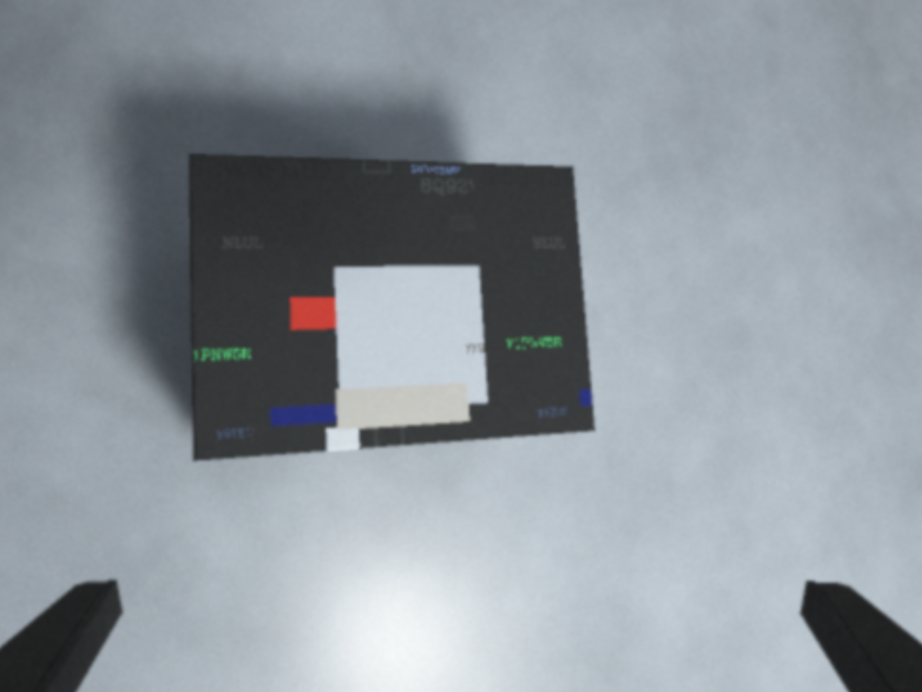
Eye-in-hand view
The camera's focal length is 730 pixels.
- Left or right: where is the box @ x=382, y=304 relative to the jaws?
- With the gripper as reference, the box @ x=382, y=304 sits to the left.
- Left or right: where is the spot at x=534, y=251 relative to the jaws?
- With the gripper as reference, the spot at x=534, y=251 sits to the right.
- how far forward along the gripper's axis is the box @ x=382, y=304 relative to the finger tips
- The approach depth from the fingertips to the box @ x=382, y=304 is about 111 mm.
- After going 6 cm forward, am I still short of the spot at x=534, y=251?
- yes
